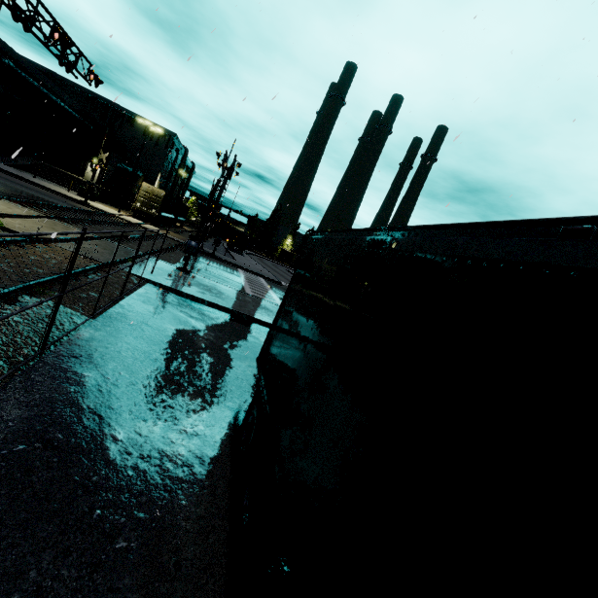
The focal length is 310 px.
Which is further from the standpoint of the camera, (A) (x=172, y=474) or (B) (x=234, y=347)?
(B) (x=234, y=347)

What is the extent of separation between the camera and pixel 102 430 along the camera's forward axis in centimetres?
431

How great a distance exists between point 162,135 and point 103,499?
225 ft

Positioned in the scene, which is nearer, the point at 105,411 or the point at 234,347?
the point at 105,411

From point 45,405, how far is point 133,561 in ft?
7.51

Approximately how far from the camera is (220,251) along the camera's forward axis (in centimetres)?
4638

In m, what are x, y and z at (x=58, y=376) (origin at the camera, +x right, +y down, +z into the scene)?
(-3.65, 1.18, 4.73)

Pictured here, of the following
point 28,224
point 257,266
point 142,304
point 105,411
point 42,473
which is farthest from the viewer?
point 257,266

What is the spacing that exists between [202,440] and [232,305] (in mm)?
8741

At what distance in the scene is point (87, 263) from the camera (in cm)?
1057

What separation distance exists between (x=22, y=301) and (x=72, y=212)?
1885 cm

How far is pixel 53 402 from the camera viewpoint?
421cm

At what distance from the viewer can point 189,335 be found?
9.08m

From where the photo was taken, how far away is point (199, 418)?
575 centimetres

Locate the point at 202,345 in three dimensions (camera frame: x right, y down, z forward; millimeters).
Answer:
(-2821, 1365, 9094)

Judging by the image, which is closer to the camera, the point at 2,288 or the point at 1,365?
the point at 1,365

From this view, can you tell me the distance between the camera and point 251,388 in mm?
7804

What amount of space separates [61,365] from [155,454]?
2171 millimetres

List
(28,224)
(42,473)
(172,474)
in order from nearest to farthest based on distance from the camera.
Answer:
(42,473), (172,474), (28,224)

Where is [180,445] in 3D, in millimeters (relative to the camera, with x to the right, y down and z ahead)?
(-1861, 2298, 4878)

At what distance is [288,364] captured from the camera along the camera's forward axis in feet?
14.4

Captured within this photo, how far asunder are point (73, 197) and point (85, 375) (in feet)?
101

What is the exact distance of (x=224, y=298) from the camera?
14377 mm
